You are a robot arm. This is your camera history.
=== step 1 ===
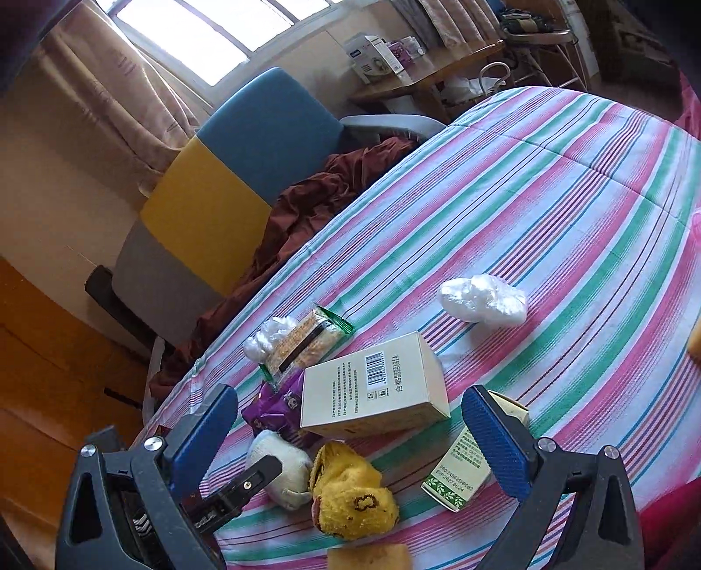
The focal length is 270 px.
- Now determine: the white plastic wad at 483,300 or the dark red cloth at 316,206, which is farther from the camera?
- The dark red cloth
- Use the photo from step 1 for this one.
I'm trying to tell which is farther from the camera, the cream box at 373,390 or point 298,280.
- Point 298,280
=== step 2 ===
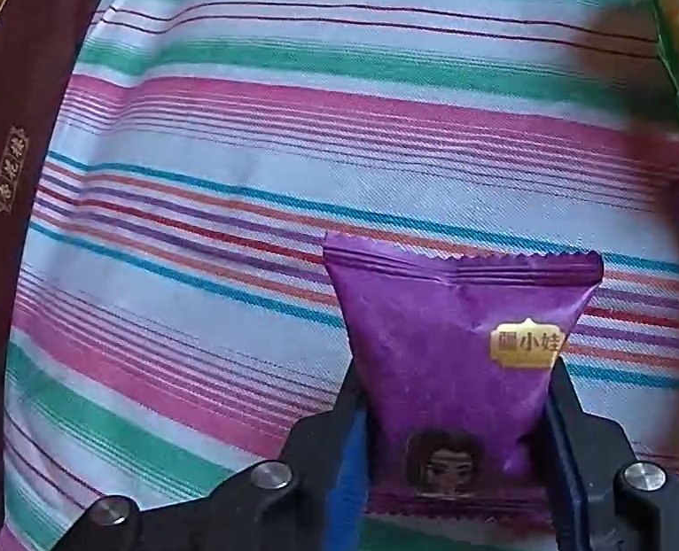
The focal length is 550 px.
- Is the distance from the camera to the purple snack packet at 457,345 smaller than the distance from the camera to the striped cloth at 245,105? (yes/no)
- Yes
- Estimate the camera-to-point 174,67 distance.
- 19.9 centimetres
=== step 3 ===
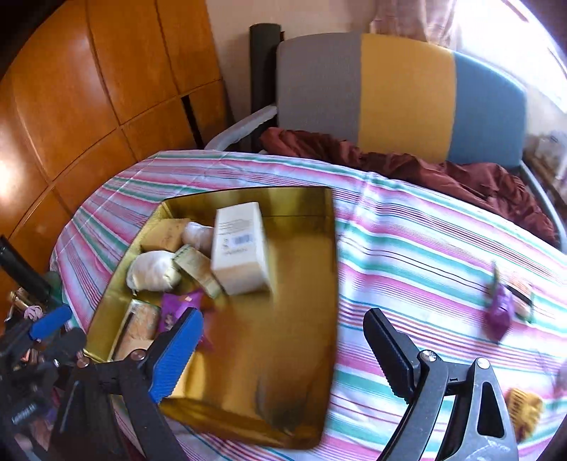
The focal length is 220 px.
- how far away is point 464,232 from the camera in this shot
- 25.5 centimetres
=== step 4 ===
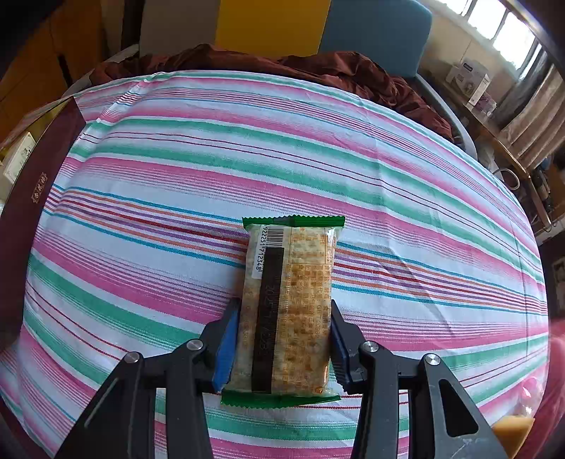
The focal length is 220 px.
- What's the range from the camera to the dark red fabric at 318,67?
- 31.9 centimetres
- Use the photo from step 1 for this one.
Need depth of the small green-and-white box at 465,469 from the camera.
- 12.1 centimetres
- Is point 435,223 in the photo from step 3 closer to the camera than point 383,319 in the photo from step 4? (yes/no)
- No
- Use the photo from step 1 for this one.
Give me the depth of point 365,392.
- 16.9 centimetres
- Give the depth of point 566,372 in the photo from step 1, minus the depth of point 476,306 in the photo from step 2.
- 4.0 centimetres
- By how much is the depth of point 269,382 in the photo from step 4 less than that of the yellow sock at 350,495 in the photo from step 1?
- 4.6 centimetres
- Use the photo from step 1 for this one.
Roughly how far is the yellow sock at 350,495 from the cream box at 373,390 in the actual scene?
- 7.0 centimetres
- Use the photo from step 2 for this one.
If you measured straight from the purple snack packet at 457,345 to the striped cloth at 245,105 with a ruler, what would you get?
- 12.2 centimetres
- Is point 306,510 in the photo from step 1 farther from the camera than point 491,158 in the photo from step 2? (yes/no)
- Yes
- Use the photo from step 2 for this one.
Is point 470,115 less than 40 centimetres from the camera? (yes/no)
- Yes
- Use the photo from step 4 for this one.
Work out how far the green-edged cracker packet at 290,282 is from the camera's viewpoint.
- 10.6 centimetres
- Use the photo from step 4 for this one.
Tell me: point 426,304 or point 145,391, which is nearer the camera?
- Point 145,391
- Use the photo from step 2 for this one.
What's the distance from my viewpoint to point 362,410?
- 10.0 centimetres
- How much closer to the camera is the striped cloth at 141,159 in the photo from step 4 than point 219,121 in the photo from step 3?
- 99.4 centimetres
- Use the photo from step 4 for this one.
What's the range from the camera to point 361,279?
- 14.0 centimetres
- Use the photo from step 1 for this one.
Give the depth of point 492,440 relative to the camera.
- 7.8 centimetres
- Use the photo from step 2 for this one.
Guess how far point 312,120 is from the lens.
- 16.7 centimetres
